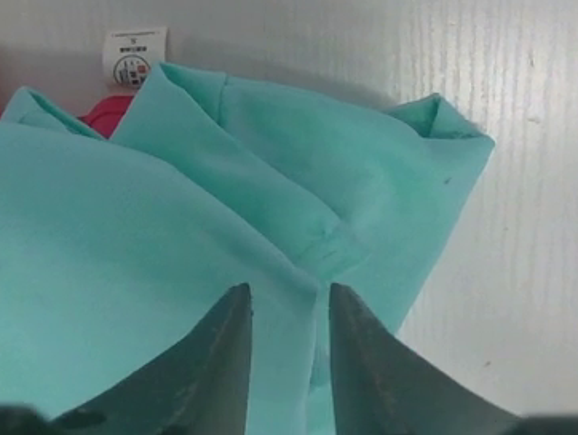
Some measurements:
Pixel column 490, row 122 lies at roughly 251 millimeters from the camera.
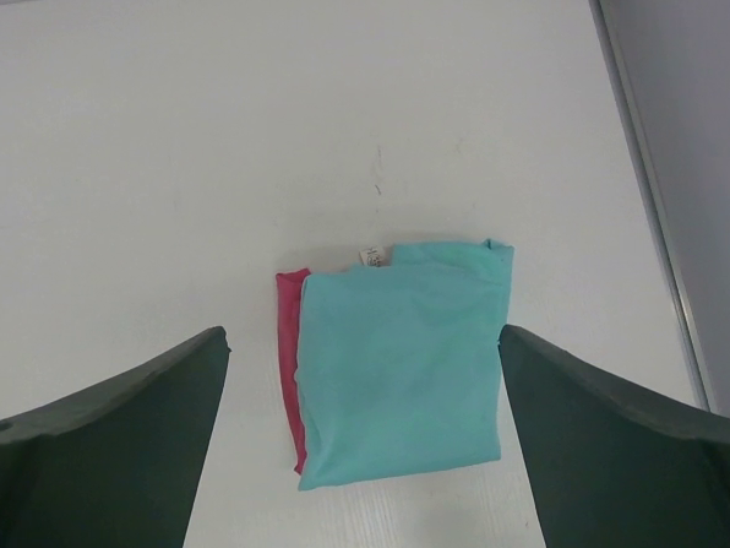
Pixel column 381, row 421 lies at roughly 408 millimeters from the camera.
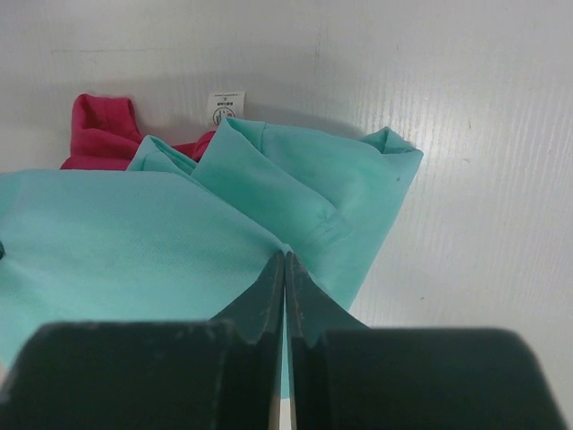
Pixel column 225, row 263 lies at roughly 159 millimeters from the camera.
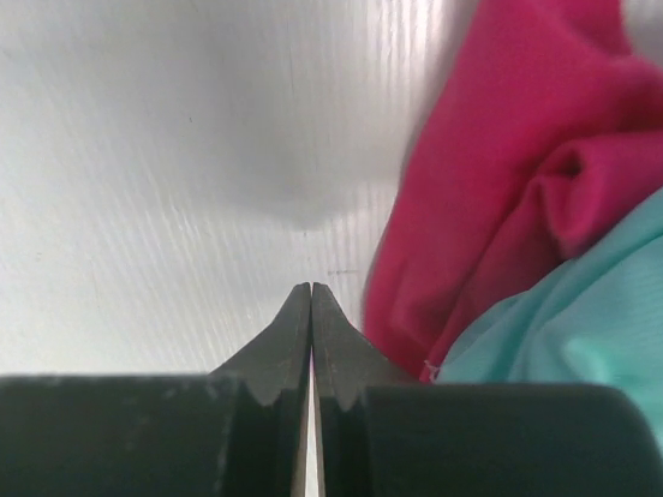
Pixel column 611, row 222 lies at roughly 121 millimeters from the camera.
